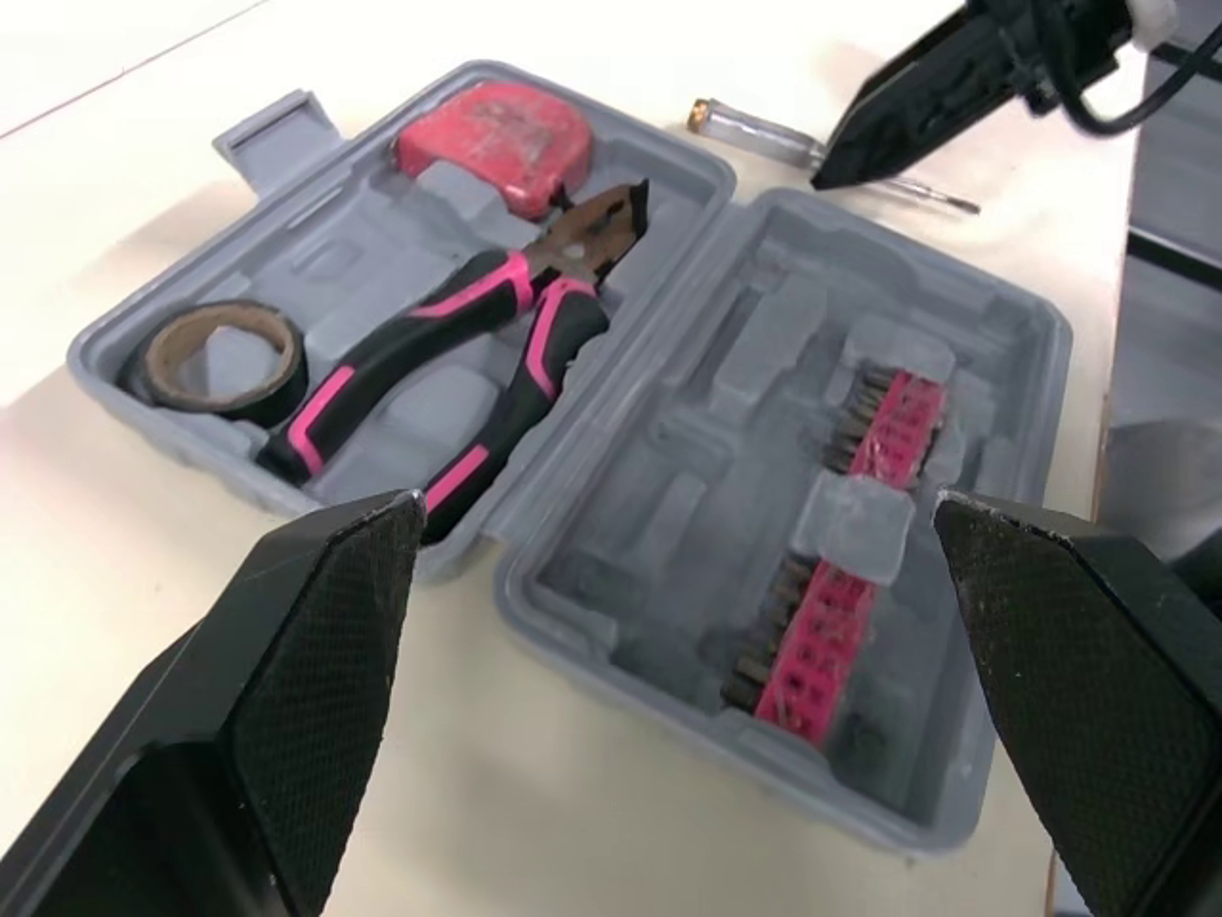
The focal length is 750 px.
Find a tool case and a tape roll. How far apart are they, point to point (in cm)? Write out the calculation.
Tool case: at (646, 511), depth ≈ 20.1 cm
Tape roll: at (180, 339), depth ≈ 20.7 cm
Difference across the image ≈ 13.8 cm
Depth difference = 20.7 - 20.1 = 0.6 cm
Total distance = √(difference across the image² + depth difference²) = √(13.8² + 0.6²) = 13.8 cm
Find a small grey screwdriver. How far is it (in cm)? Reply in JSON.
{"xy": [766, 138], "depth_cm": 31.2}
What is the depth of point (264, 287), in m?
0.226
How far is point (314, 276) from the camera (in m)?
0.232
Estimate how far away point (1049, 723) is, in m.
0.076
